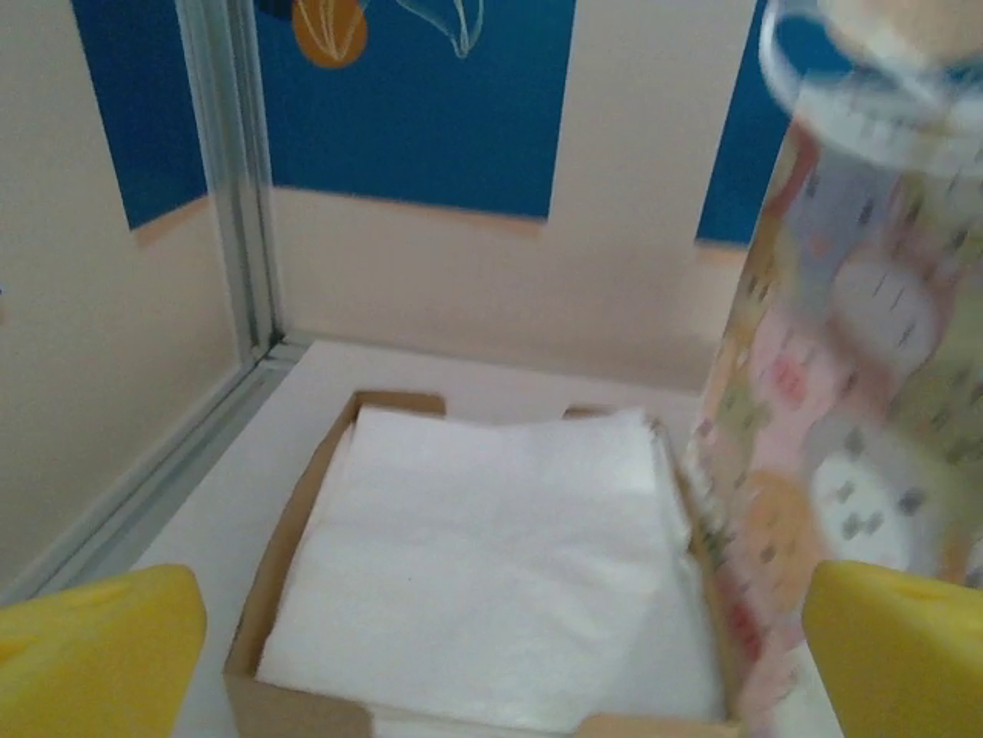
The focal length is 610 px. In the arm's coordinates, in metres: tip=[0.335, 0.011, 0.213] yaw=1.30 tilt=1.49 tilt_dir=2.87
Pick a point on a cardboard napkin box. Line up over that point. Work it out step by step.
Cardboard napkin box: at (292, 569)
Spot straight below the gripper: below the picture
Gap right in the picture ≈ -0.095 m
Gap up in the picture ≈ 0.151 m
Picture right, in the arm's axes = (cos(yaw), sin(yaw)) = (cos(1.30), sin(1.30)) = (0.267, 0.964)
Picture up, in the arm's axes = (-sin(yaw), cos(yaw)) = (-0.964, 0.267)
Move = gap right × picture right + gap up × picture up = -0.095 × (0.267, 0.964) + 0.151 × (-0.964, 0.267) = (-0.171, -0.051) m
Goal = tip + move = (0.335, 0.011) + (-0.171, -0.051) = (0.164, -0.040) m
Distance to move = √((-0.171)² + (-0.051)²) = 0.178 m
Lined up before moving (within 0.02 m)? 0.178 ≥ 0.02, so no
